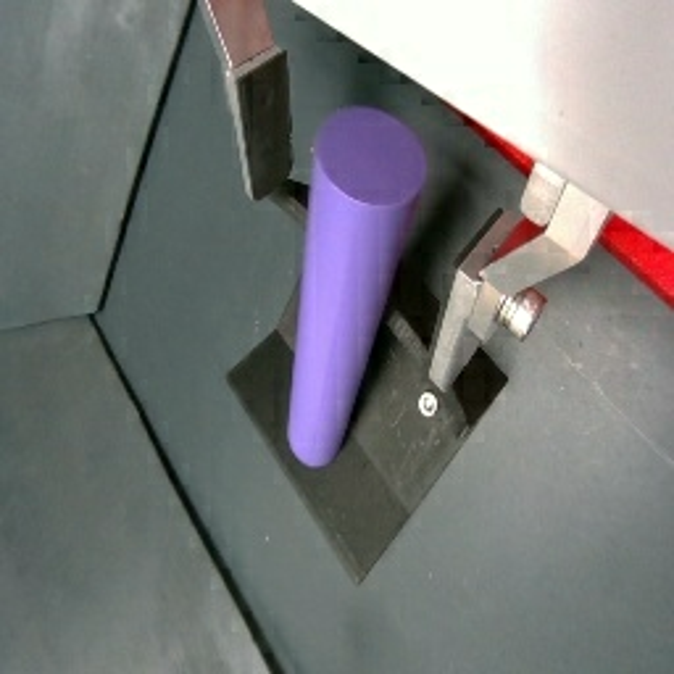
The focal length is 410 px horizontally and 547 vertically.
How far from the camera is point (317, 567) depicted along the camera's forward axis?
0.894 ft

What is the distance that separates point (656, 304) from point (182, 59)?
31.9 centimetres

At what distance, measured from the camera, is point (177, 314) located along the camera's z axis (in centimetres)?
33.2

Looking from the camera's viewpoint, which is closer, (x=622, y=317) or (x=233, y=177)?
(x=622, y=317)

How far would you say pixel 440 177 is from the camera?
0.694 feet

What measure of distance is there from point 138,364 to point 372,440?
238 millimetres

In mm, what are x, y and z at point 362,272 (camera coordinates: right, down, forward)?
(10, -15, 126)

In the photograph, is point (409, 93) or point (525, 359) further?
point (409, 93)

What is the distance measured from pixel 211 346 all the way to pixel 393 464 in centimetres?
15.7

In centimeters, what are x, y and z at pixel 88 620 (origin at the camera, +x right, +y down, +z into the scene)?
(-18.0, 15.9, 30.3)

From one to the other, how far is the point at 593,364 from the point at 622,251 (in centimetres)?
6.0

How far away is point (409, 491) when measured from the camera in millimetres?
226

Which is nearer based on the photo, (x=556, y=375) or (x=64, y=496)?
(x=556, y=375)

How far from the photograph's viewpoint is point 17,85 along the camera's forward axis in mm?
305

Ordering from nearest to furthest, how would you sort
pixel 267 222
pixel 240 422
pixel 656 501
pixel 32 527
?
pixel 656 501 → pixel 267 222 → pixel 240 422 → pixel 32 527

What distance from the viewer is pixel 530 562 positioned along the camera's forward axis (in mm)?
201

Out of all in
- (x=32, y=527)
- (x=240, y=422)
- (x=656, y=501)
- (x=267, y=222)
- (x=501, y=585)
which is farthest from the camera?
(x=32, y=527)

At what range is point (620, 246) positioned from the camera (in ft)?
0.437

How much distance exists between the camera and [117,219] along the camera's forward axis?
35.0 cm

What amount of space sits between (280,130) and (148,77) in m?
0.212

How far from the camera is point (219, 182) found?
29.6 cm

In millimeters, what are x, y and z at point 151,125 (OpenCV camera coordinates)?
(-142, -126, 324)

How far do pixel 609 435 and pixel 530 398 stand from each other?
3.3 centimetres
